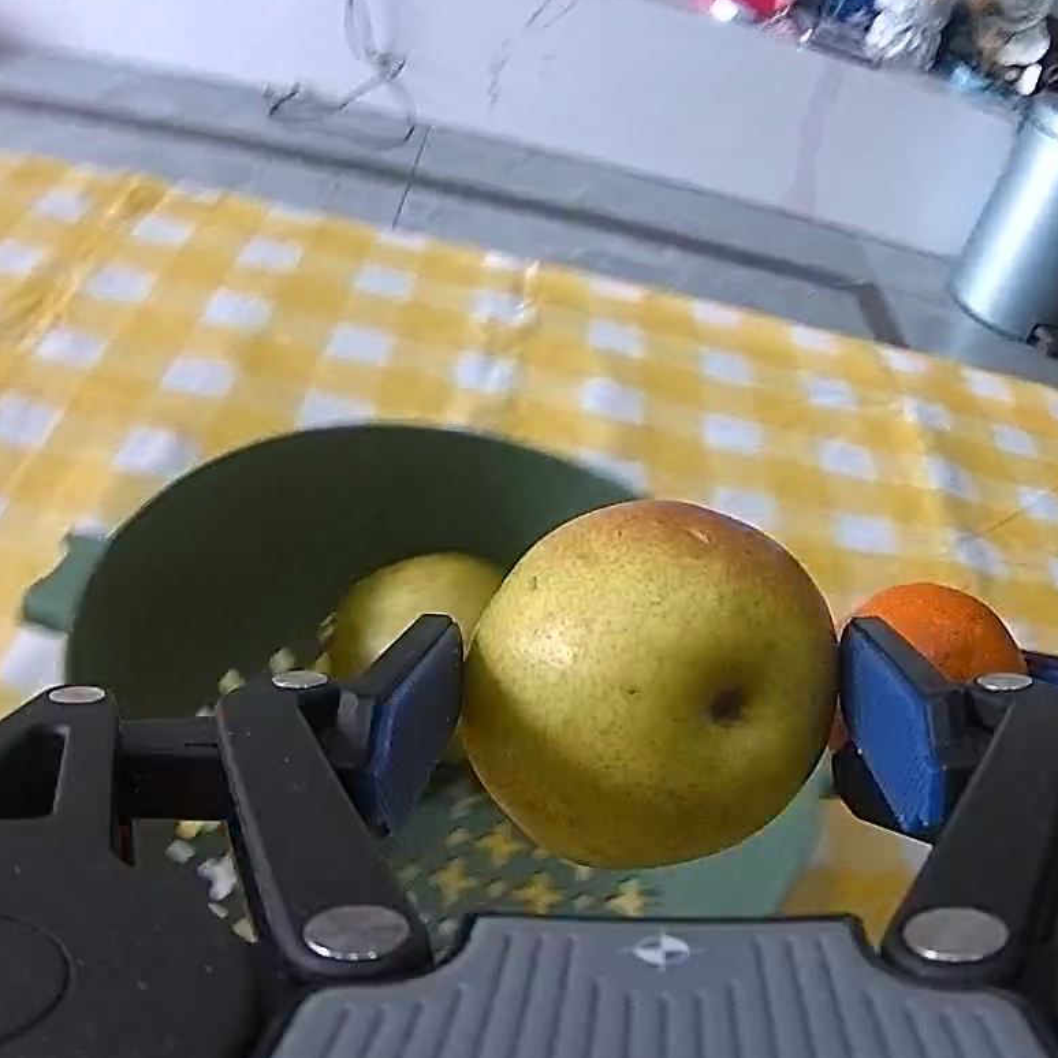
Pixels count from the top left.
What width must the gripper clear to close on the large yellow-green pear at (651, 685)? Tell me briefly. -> The true width of the large yellow-green pear at (651, 685) is 2.1 inches.
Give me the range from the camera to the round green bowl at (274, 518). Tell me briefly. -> The round green bowl at (274, 518) is at a depth of 11.7 inches.
